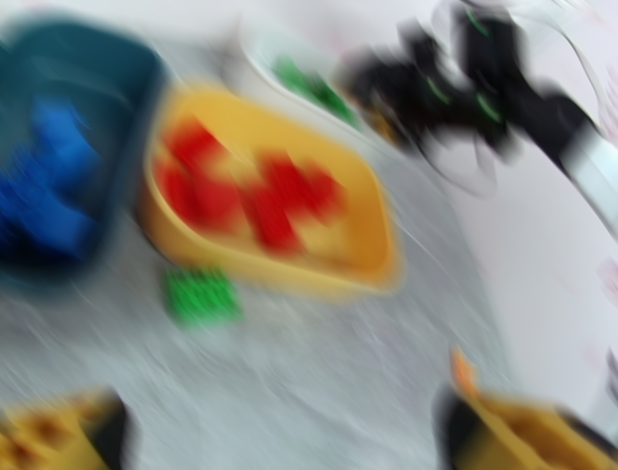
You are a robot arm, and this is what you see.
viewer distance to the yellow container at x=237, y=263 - 0.261 m.
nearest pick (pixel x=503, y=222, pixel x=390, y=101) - Pixel x=390, y=101.
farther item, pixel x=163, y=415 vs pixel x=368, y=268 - Pixel x=368, y=268.
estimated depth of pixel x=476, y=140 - 0.677 m.
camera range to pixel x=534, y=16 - 0.520 m.
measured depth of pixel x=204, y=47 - 0.430 m.
